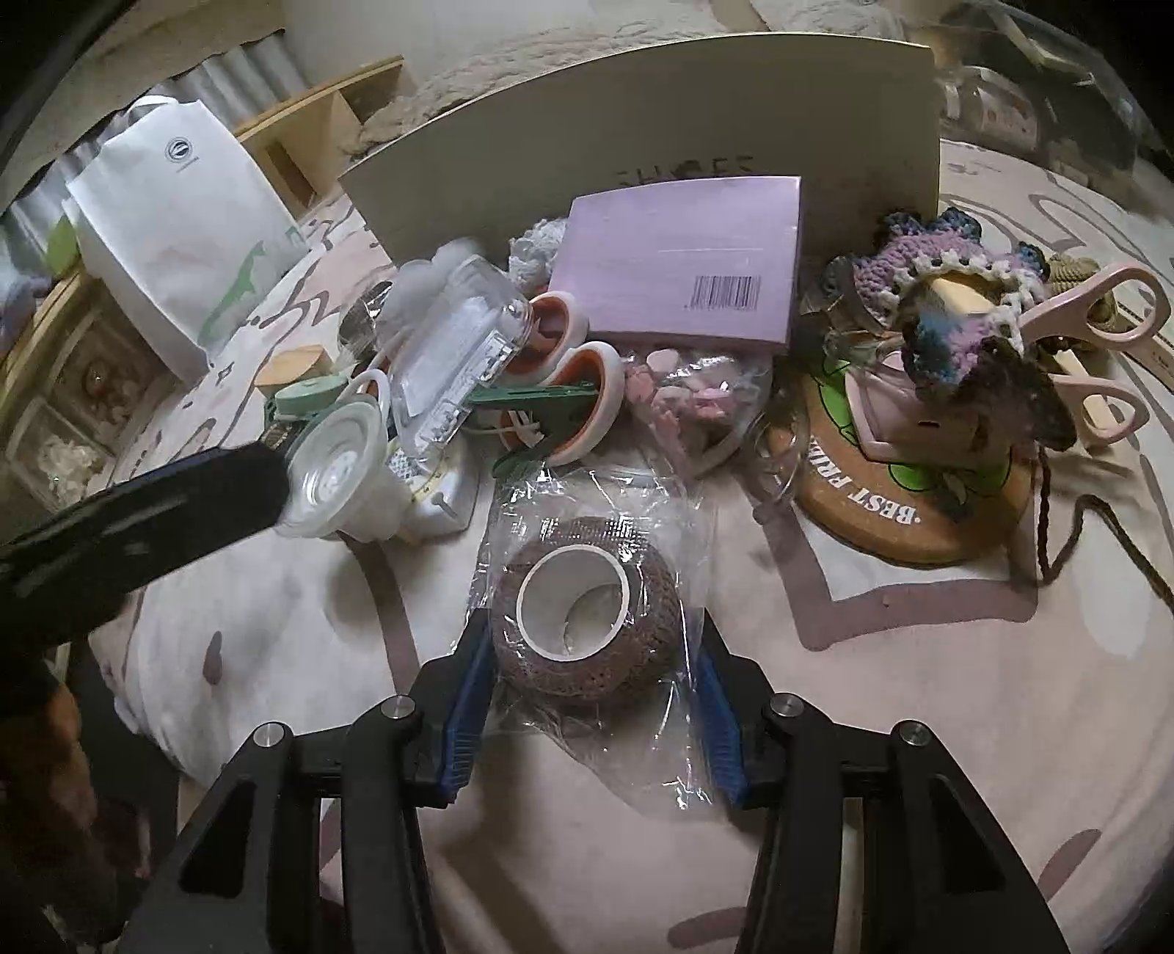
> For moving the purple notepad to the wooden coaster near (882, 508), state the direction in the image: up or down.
Down.
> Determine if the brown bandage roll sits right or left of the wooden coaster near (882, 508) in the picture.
Left.
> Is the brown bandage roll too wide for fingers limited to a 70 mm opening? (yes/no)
No.
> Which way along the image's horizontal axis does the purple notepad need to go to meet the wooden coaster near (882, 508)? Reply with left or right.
Right.
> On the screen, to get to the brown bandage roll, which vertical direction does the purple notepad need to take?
Down.
